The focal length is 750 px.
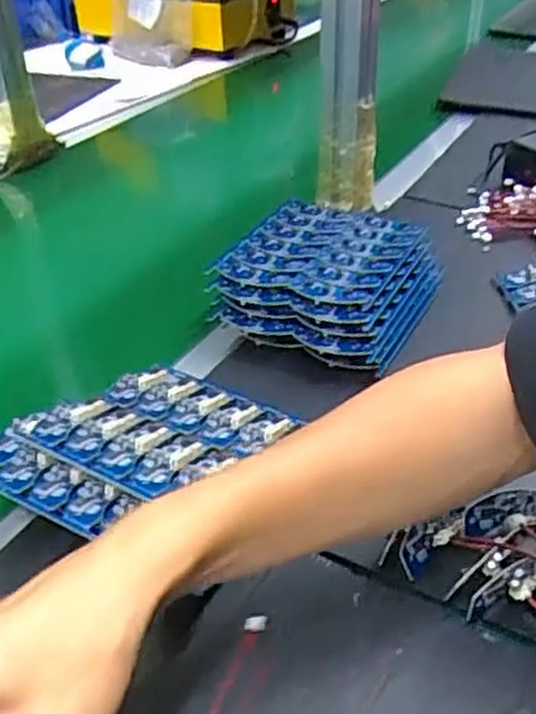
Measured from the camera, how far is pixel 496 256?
720 mm

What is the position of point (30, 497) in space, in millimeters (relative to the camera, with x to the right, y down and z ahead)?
(-137, 81, 437)

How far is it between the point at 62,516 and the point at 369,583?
0.177 metres

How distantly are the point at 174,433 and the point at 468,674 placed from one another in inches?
8.86

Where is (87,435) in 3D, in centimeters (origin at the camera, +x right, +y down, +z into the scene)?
(-11.2, 4.9, 46.8)

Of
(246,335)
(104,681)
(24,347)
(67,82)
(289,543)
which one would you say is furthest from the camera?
(67,82)

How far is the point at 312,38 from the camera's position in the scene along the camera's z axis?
1354mm

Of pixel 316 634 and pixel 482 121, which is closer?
pixel 316 634

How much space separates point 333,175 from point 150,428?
353 millimetres

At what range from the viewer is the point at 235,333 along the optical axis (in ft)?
1.970

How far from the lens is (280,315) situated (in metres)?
0.583

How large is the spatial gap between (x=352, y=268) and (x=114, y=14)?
1.039 meters

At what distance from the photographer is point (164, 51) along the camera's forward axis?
4.214 ft

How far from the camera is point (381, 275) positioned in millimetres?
592

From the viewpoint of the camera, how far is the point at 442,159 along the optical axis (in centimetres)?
89.6

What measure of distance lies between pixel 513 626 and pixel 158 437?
237 millimetres

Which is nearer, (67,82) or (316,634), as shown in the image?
(316,634)

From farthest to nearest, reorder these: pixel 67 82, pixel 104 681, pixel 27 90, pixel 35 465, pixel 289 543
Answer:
1. pixel 67 82
2. pixel 27 90
3. pixel 35 465
4. pixel 289 543
5. pixel 104 681

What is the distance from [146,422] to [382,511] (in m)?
0.201

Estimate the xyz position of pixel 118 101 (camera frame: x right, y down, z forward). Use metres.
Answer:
(-0.226, -0.388, 1.156)

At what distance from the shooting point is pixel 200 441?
18.63 inches

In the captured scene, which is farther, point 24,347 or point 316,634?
point 24,347

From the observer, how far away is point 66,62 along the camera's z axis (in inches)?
51.85
